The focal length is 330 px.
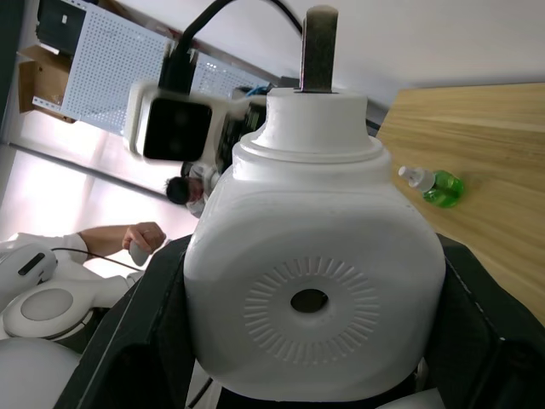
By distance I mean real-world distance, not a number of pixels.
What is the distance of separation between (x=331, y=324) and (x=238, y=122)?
167mm

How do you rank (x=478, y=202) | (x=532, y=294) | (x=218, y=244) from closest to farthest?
(x=218, y=244)
(x=532, y=294)
(x=478, y=202)

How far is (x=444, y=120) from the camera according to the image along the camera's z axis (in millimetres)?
505

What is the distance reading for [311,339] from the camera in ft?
0.249

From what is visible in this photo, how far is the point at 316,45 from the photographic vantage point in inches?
2.91

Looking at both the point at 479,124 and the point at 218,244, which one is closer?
the point at 218,244

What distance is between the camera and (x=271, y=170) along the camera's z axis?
71 mm

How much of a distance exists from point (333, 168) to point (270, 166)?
0.043ft

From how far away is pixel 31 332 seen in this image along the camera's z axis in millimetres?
303

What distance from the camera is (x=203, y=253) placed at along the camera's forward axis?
0.068 meters

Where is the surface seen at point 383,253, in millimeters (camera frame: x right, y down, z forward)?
(23, 10, 68)

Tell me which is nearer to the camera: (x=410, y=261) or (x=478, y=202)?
(x=410, y=261)

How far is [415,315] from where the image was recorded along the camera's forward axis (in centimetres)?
7.2

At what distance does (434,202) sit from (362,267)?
0.401 meters

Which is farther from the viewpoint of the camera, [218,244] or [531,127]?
[531,127]

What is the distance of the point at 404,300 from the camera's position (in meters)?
0.071

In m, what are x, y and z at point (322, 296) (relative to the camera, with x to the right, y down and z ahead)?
(0.011, 0.021, 0.075)

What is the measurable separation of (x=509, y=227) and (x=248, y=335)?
0.364 meters

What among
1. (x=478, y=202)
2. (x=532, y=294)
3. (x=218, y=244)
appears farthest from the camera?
(x=478, y=202)

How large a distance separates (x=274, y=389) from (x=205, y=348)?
0.067 feet

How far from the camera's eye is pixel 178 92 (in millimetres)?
199

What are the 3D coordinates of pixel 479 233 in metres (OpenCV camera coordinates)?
(0.232, 0.033, 0.372)

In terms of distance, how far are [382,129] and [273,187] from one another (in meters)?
0.655
